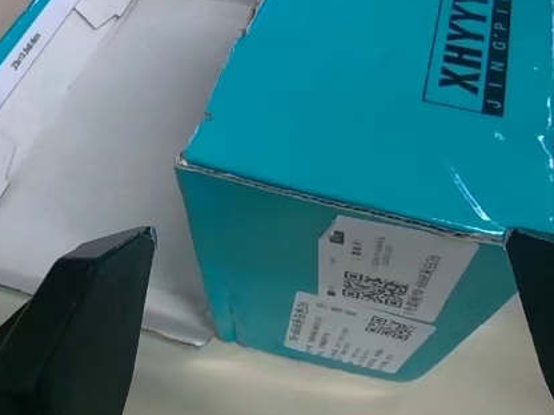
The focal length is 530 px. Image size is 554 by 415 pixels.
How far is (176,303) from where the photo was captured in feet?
0.73

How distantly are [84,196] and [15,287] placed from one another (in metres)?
0.05

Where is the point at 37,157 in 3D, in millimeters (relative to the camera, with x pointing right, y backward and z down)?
(-114, -255, -24)

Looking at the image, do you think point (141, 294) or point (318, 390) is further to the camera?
point (318, 390)

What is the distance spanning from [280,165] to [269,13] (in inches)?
2.05

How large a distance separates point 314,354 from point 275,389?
2.3cm

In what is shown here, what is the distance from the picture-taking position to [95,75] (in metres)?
0.28

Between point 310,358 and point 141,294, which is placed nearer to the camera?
point 141,294

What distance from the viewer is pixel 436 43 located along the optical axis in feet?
0.48

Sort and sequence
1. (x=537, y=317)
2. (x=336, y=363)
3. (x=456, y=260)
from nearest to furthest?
(x=537, y=317)
(x=456, y=260)
(x=336, y=363)

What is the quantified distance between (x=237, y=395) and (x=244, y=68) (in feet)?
0.42

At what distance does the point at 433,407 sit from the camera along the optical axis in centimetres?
20.5

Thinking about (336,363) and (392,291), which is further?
(336,363)

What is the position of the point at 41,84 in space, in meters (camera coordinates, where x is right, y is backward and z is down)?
(-0.116, -0.265, -0.061)

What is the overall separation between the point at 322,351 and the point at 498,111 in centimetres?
10.9

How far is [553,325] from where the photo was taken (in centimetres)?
8.3

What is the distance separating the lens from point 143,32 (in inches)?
11.75

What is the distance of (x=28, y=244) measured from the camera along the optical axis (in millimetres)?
231

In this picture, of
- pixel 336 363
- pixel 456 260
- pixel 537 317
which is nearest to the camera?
pixel 537 317

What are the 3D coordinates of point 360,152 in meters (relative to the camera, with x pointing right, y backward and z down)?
(0.019, -0.124, -0.013)

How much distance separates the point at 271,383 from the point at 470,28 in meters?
0.15

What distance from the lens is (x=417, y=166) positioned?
0.12 metres

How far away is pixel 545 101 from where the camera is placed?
135 millimetres
